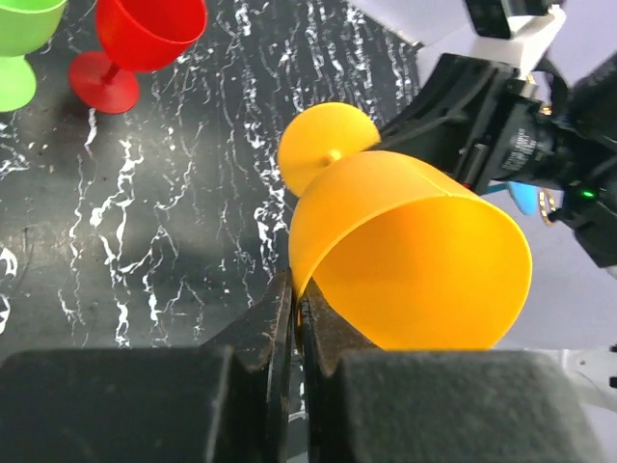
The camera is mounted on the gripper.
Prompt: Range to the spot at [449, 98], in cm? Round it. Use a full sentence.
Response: The spot at [449, 98] sits 25 centimetres from the camera.

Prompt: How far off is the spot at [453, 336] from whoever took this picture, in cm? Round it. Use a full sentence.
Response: The camera sees the spot at [453, 336] at a depth of 15 centimetres.

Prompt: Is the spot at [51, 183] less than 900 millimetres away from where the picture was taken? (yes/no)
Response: Yes

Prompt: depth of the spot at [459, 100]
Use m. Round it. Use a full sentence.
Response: From the viewpoint of this photo, the spot at [459, 100] is 0.25 metres away.

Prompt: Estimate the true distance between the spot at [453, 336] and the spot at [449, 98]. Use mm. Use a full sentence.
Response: From the spot at [453, 336] to the spot at [449, 98] it is 171 millimetres.

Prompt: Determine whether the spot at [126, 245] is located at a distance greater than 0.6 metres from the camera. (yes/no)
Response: No

